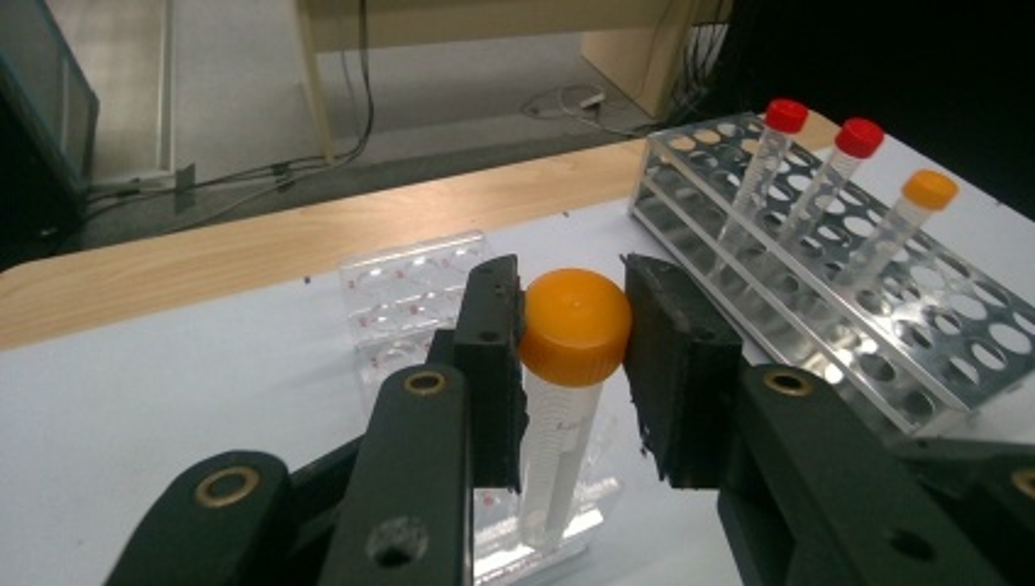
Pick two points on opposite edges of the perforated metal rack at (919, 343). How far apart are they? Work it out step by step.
Physical size ≈ 24.2 cm
Edges: (647, 154), (994, 395)
Size in the image = √((994 - 647)² + (395 - 154)²) = 422 px
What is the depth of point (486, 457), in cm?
7.9
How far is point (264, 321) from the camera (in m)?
0.328
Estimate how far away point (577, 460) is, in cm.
12.6
